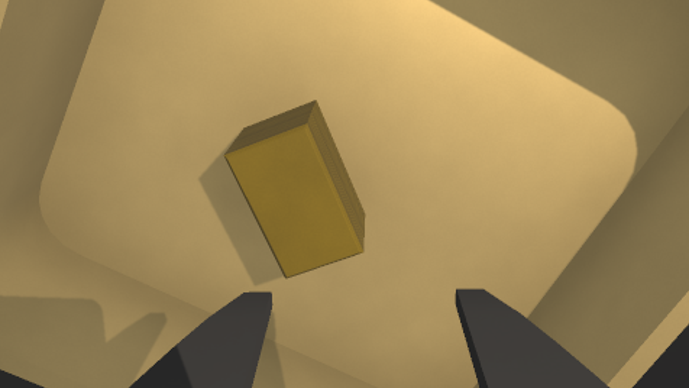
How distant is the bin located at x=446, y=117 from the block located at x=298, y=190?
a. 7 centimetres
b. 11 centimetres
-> a
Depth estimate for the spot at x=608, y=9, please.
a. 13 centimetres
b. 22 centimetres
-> b
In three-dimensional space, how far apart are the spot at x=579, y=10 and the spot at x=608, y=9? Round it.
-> 1 centimetre
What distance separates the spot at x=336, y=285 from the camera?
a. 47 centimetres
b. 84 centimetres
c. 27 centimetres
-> c
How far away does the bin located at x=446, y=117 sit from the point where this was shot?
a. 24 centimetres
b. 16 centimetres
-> a
